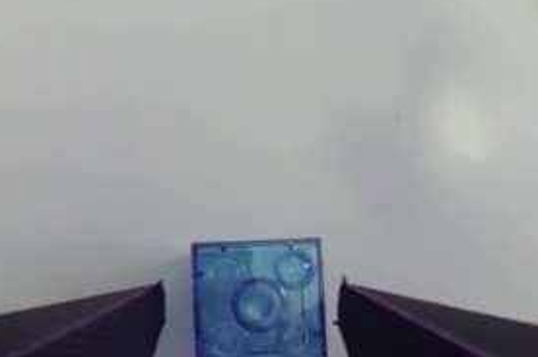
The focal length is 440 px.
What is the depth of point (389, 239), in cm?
14.6
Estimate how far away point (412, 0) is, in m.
0.17
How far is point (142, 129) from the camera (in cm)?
14.8
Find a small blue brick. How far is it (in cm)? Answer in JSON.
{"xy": [257, 278], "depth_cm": 11.4}
